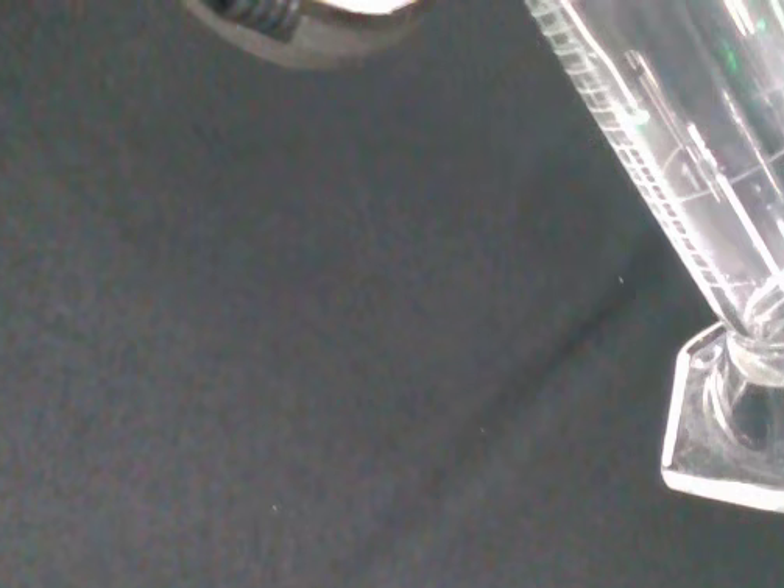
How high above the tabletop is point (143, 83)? 0 mm
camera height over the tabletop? 273 mm
